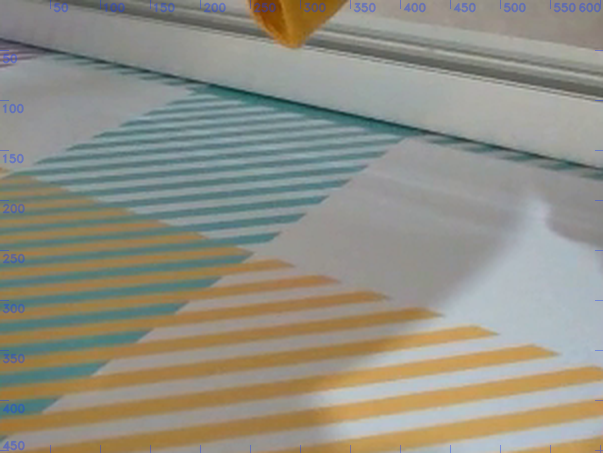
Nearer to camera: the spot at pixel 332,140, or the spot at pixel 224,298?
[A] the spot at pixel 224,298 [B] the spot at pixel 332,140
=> [A] the spot at pixel 224,298
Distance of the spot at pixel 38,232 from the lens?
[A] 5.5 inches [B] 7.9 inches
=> [B] 7.9 inches
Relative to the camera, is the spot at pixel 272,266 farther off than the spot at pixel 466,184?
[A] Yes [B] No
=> [B] No
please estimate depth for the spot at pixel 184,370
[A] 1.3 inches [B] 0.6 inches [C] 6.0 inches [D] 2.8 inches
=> [C] 6.0 inches
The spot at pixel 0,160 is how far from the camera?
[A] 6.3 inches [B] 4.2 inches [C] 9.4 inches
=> [C] 9.4 inches
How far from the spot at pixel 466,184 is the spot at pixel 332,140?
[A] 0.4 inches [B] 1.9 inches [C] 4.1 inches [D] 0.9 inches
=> [B] 1.9 inches
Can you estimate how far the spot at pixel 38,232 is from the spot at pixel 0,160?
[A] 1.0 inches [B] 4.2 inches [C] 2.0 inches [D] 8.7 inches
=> [C] 2.0 inches
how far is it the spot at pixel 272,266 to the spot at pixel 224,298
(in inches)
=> 0.7 inches
